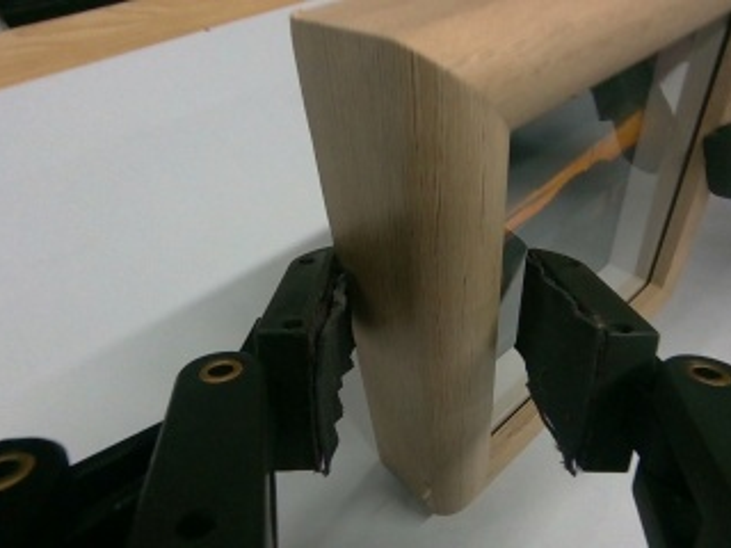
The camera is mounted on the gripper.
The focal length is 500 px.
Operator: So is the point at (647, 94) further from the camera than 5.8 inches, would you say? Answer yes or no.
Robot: No.
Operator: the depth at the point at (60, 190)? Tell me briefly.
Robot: Looks like 8.1 inches.
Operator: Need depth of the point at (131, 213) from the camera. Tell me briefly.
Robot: Somewhere near 7.9 inches.
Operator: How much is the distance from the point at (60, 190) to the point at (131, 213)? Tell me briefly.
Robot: Best guess: 1.3 inches.
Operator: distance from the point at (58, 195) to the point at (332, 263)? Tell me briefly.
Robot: My estimate is 6.5 inches.
